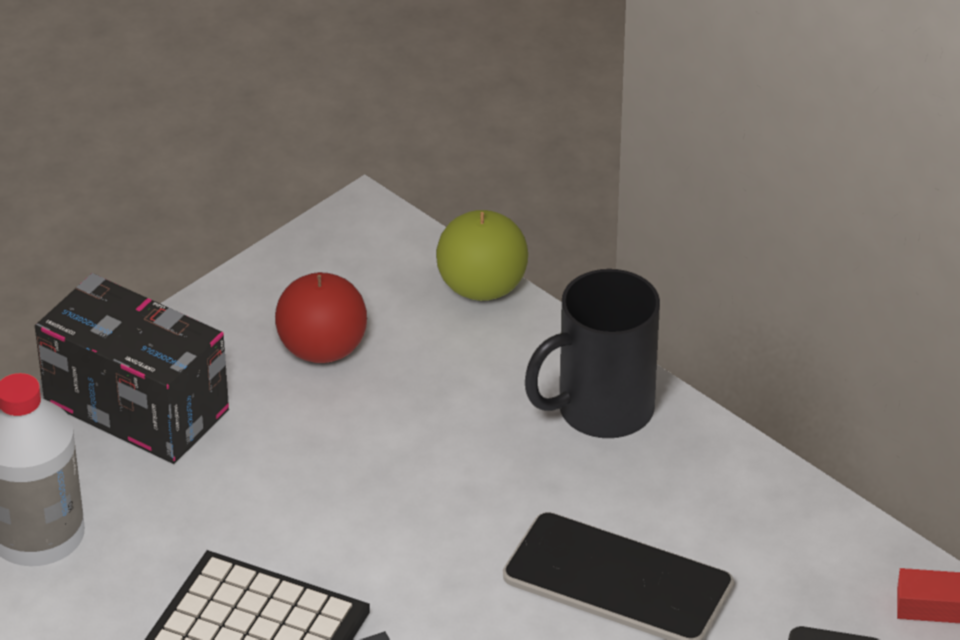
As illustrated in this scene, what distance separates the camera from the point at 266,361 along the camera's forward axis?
8.197 ft

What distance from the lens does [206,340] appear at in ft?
7.86

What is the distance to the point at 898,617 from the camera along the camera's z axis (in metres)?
2.30

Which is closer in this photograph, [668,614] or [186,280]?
[668,614]

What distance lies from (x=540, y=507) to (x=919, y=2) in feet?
1.75

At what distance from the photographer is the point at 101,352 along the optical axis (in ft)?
7.83

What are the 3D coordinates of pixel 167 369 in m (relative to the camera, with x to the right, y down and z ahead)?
(-0.229, 0.036, 2.372)

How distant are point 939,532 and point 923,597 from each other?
0.62 meters

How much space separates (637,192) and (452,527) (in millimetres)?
685

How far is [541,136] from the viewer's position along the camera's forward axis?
13.651 feet

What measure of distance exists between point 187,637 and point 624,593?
1.023 feet

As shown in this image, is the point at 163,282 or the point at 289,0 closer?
the point at 163,282

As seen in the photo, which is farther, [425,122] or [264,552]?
[425,122]

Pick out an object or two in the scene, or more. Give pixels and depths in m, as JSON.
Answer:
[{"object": "bottle", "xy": [37, 477], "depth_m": 2.280}, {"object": "phone", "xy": [618, 578], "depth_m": 2.318}]

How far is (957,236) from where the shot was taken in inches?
105.61

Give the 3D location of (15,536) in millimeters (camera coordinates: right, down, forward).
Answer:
(-333, 155, 2319)

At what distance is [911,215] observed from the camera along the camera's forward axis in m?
2.71

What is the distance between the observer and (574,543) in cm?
234.4
